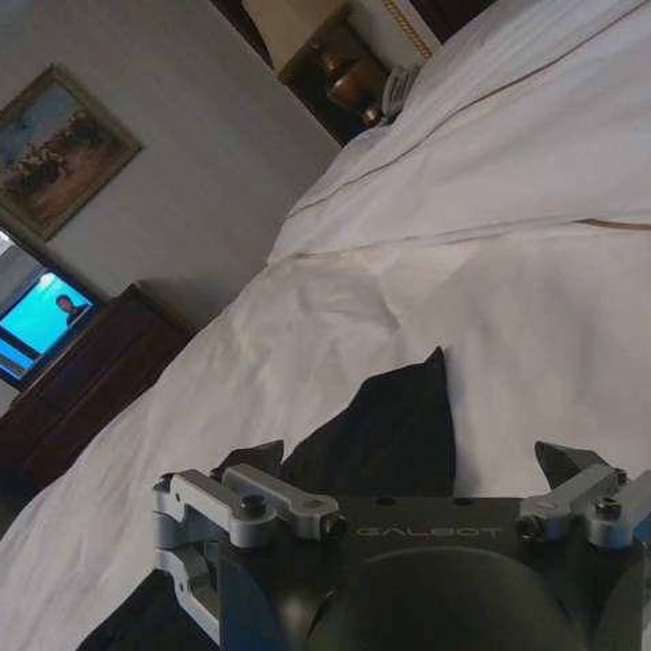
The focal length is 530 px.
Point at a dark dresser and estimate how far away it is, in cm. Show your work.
Location: (130, 339)
Endpoints: (3, 477), (160, 308)
Span in pixels = sqrt((160 - 3)^2 + (477 - 308)^2) = 231 px
Physical span: about 118.4 cm
Depth = focal length * physical span / span in pixels = 530 * 118.4 / 231 = 271.7 cm
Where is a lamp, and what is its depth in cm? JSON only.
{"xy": [303, 30], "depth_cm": 209.8}
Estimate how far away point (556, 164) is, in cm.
39.5
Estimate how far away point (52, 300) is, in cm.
312.6
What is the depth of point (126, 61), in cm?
312.7
